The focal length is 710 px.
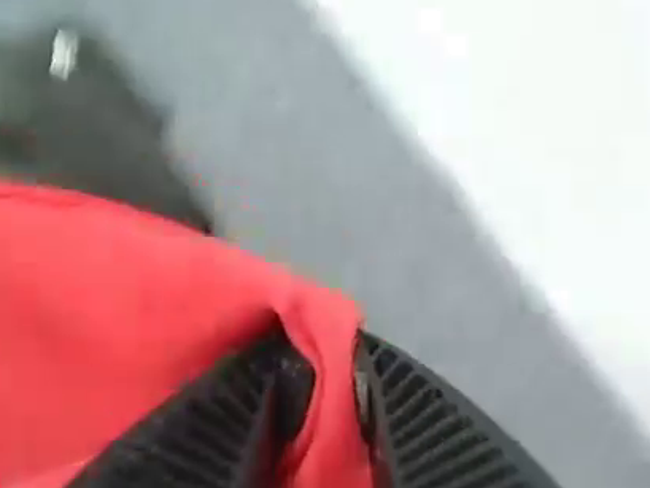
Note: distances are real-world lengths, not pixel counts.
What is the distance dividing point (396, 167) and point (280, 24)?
0.524ft

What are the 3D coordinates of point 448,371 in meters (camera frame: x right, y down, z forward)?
(0.081, 0.083, 0.464)

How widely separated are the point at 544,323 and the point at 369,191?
16.0 centimetres

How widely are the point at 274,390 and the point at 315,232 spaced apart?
37.4cm

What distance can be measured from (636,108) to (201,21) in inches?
13.00

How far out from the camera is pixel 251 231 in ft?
1.544

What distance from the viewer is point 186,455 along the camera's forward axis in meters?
0.096

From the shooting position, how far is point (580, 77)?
1.529 feet

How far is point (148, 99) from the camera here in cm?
50.0

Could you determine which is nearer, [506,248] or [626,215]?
[626,215]

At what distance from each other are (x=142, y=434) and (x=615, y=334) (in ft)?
1.537

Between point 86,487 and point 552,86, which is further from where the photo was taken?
point 552,86

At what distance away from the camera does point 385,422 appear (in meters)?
0.105

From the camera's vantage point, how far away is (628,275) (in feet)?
1.579

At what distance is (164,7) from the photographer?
0.557m

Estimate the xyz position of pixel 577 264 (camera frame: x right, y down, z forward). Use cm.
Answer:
(18.4, 1.5, 51.1)

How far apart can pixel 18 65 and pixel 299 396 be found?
424mm

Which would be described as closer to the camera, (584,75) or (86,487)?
(86,487)

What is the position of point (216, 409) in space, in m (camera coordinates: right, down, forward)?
(-0.015, 0.023, 0.105)

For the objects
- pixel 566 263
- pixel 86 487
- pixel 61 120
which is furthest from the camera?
pixel 566 263

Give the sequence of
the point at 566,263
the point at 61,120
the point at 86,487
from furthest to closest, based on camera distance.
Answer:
the point at 566,263 > the point at 61,120 > the point at 86,487

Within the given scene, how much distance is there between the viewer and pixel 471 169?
0.562 metres

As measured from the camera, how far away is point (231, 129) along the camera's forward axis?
1.682 feet
